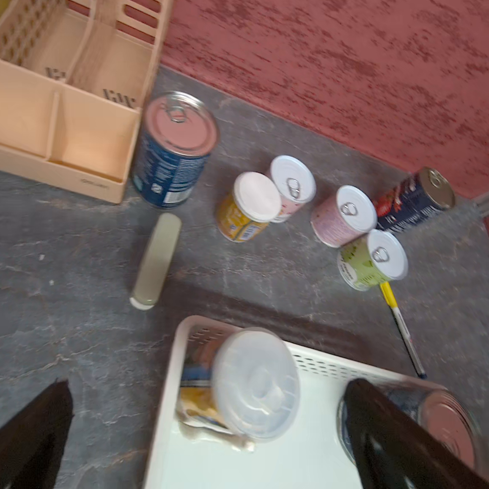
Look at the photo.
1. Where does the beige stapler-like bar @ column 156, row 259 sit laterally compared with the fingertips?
About 5.7 cm to the left, I think.
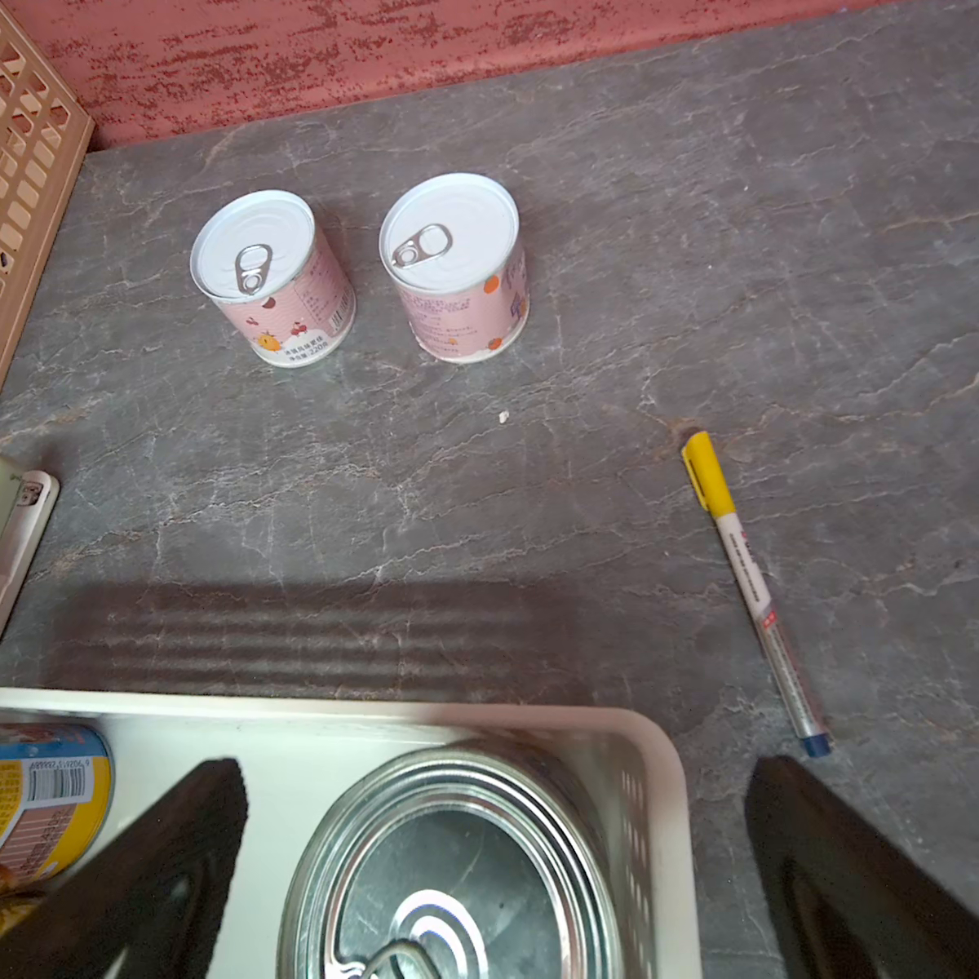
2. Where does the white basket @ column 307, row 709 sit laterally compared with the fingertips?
About 6.2 cm to the left, I think.
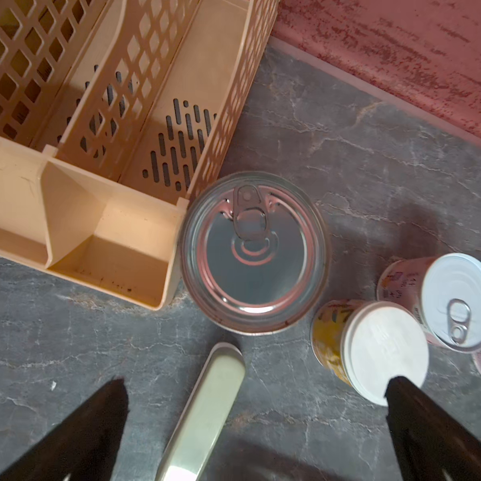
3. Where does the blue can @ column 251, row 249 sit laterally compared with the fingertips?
About 0.3 cm to the left, I think.
